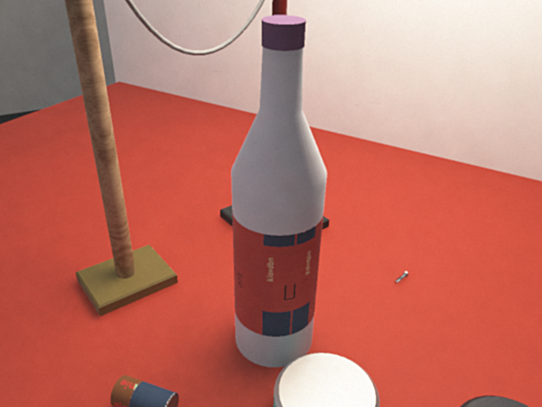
**How long would a straight line from the battery at (142, 396) to the bottle at (277, 209) be? No need to be exact.**
about 19 centimetres

**Tell me the distance between the camera and the bottle at (277, 209). No need to be exact.**
about 37 centimetres

**distance camera pixel (311, 260)
No need to be exact.**
about 41 centimetres

